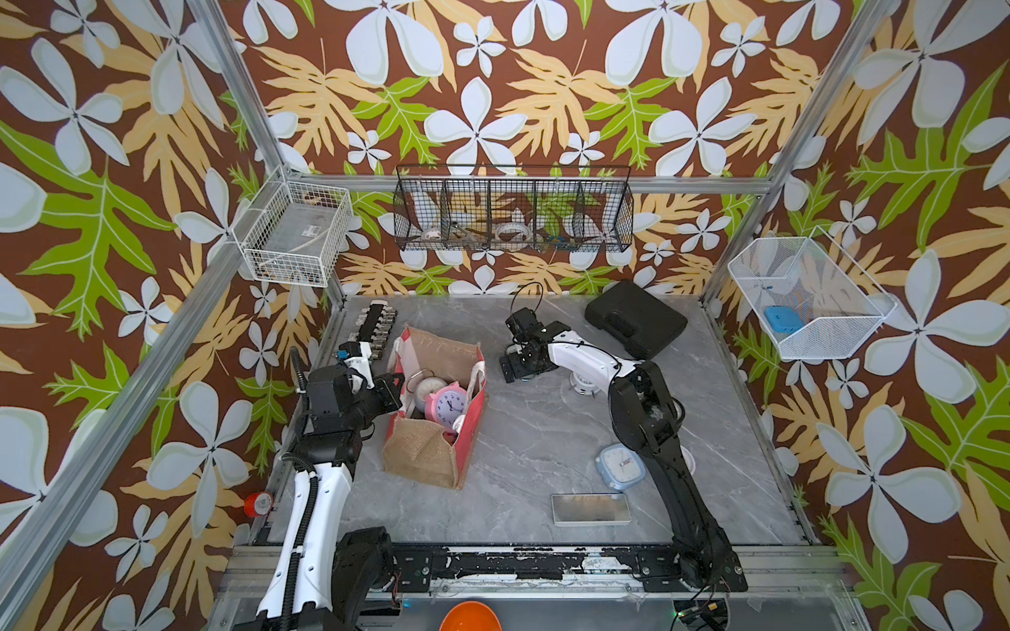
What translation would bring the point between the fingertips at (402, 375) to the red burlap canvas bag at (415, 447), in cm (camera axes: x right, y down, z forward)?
3.4, 13.8, -3.4
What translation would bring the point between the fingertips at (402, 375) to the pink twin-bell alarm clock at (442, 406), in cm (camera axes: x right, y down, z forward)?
7.3, 7.4, 5.3
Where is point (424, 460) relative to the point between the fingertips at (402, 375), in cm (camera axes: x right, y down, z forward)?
5.6, 15.7, -5.8
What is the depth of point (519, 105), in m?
0.822
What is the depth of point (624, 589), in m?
0.747
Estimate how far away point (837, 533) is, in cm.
77.6
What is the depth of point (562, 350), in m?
0.733
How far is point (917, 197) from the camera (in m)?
0.620
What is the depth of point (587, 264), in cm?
117.2
